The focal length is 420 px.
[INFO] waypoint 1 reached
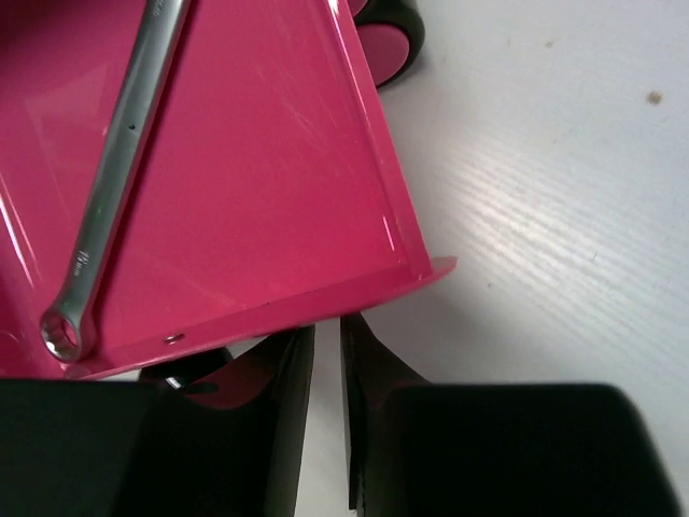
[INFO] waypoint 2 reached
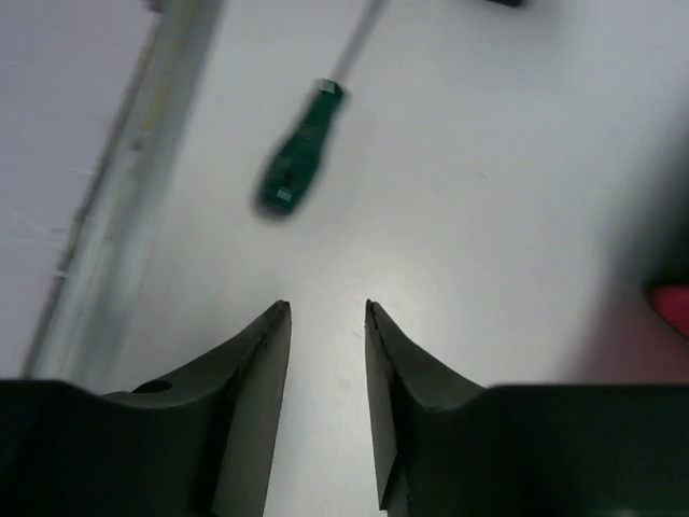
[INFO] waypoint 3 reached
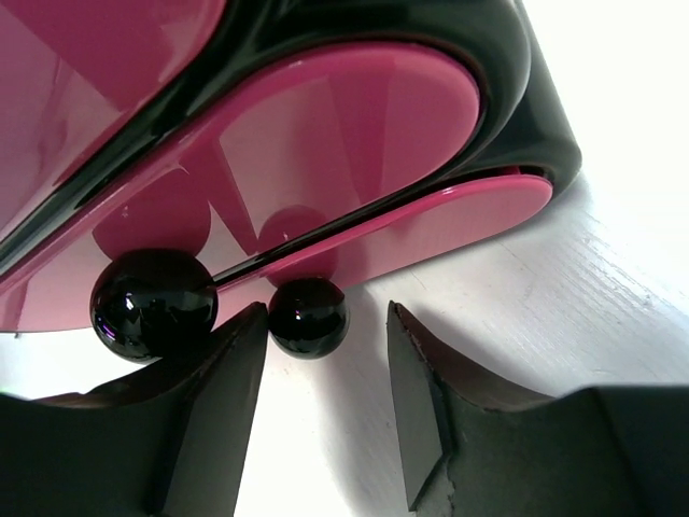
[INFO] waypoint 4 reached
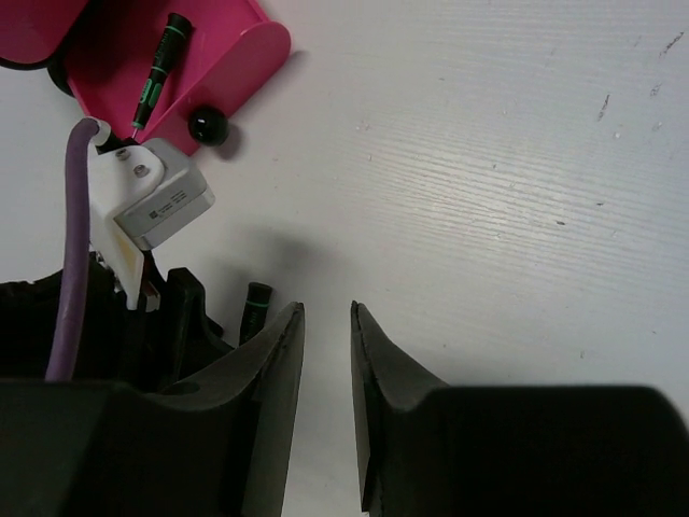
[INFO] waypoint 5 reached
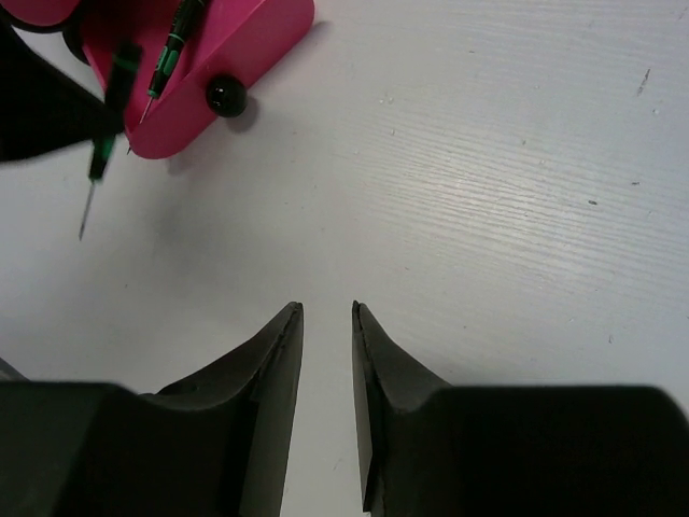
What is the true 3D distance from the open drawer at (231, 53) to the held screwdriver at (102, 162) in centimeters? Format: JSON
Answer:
{"result_cm": 11.5}
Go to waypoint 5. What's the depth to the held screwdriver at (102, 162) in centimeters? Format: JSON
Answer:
{"result_cm": 27.0}
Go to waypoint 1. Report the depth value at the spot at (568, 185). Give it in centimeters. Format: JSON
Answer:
{"result_cm": 20.2}
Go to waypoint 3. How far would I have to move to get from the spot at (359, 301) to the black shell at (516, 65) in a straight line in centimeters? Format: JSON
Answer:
{"result_cm": 12.5}
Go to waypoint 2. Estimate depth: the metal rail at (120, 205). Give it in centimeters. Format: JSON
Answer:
{"result_cm": 25.0}
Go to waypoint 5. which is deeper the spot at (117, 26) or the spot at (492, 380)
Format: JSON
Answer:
{"result": "spot at (117, 26)"}
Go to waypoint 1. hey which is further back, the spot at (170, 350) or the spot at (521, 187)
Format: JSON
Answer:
{"result": "spot at (521, 187)"}
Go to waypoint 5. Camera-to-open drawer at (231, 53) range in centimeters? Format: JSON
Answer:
{"result_cm": 29.2}
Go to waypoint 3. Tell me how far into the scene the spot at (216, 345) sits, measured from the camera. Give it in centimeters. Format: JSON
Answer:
{"result_cm": 10.0}
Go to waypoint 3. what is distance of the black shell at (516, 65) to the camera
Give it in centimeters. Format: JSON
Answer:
{"result_cm": 6.8}
